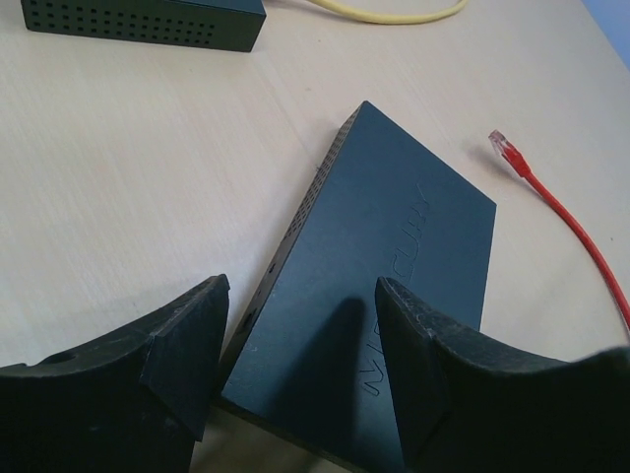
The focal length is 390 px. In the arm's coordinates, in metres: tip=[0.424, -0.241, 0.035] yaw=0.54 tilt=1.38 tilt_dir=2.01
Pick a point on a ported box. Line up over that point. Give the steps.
Ported box: pixel (386, 211)
Going straight down, the gripper lands at: (302, 284)
Gap right in the picture ~ 0.039 m
Gap up in the picture ~ 0.040 m
Picture right, in the arm's axes = (cos(yaw), sin(yaw)) = (cos(0.54), sin(0.54)) = (0.858, 0.514)
Picture up, in the arm's axes = (-sin(yaw), cos(yaw)) = (-0.514, 0.858)
Move = gap right * picture right + gap up * picture up = 0.039 * (0.858, 0.514) + 0.040 * (-0.514, 0.858) = (0.013, 0.054) m
Target = tip + move = (0.424, -0.241) + (0.013, 0.054) = (0.437, -0.187) m
Length of the move = sqrt(0.013**2 + 0.054**2) = 0.056 m
Lined up before the move (within 0.02 m)? 0.056 >= 0.02, so no
